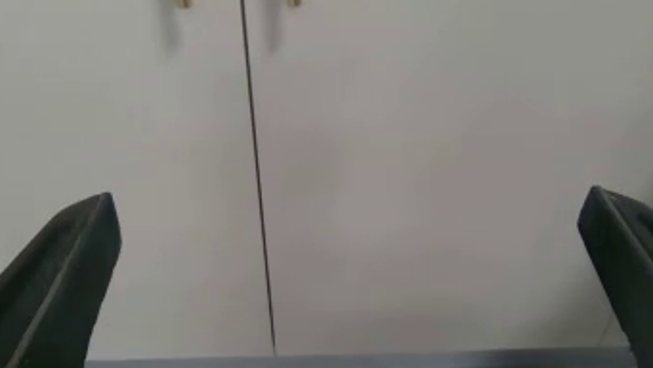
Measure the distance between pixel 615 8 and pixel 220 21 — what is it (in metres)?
0.312

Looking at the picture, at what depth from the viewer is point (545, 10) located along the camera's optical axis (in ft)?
1.664

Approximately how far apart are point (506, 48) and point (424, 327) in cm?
34.9

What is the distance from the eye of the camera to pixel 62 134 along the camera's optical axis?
1.802ft

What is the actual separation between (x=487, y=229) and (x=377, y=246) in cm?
11.5

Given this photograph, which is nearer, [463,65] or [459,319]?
[463,65]

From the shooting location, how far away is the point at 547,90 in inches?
21.67

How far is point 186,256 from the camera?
2.105 feet

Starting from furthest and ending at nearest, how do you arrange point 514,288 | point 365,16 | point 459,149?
point 514,288, point 459,149, point 365,16

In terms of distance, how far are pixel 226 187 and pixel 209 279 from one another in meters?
0.127

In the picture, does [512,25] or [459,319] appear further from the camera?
[459,319]

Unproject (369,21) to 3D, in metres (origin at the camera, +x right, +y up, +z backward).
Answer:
(0.032, 0.127, -0.505)

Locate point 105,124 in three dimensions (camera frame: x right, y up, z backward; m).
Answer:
(-0.195, 0.051, -0.545)

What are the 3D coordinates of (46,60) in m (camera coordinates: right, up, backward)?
(-0.228, 0.100, -0.507)

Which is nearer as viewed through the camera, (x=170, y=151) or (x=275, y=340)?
(x=170, y=151)

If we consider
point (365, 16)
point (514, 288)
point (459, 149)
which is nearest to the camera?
point (365, 16)

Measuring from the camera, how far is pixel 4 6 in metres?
0.480

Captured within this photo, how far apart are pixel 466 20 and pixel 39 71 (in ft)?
1.146

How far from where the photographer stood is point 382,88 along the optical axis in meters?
0.541

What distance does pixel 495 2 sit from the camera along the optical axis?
50.2 cm

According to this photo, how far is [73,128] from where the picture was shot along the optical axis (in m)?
0.546

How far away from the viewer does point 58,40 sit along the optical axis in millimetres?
499

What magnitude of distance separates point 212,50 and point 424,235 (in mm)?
284
